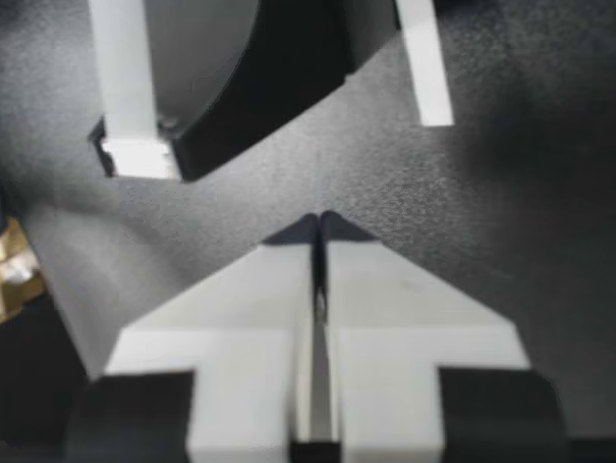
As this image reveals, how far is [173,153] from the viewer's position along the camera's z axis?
0.394 feet

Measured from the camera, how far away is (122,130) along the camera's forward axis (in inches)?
5.17

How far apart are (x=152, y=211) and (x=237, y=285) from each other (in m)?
0.201

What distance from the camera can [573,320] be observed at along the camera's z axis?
15.6cm

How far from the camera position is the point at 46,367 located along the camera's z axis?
5.643 feet

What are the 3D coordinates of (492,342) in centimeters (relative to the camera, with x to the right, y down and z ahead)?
(1.9, 1.1, 6.5)

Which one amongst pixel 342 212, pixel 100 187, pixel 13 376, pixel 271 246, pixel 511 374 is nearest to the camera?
pixel 511 374

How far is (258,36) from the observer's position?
121 mm

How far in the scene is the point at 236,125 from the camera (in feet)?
0.409

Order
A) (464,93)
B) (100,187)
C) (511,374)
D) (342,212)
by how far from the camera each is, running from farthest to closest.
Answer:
1. (100,187)
2. (342,212)
3. (464,93)
4. (511,374)

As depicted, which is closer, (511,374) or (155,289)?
(511,374)

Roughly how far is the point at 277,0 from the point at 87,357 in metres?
0.356

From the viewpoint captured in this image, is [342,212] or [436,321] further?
[342,212]

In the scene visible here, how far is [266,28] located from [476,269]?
0.085 metres

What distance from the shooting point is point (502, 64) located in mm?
139

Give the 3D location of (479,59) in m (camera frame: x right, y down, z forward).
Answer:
(0.037, -0.038, 0.142)

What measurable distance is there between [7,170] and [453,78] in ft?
0.996

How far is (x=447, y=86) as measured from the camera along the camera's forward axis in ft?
0.494

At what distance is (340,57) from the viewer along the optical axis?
13.6 centimetres

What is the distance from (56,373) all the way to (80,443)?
5.995ft

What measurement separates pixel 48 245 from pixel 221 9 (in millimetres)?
296

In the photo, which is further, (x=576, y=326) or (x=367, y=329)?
(x=576, y=326)

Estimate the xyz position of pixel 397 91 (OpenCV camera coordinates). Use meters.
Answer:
(0.022, -0.035, 0.161)
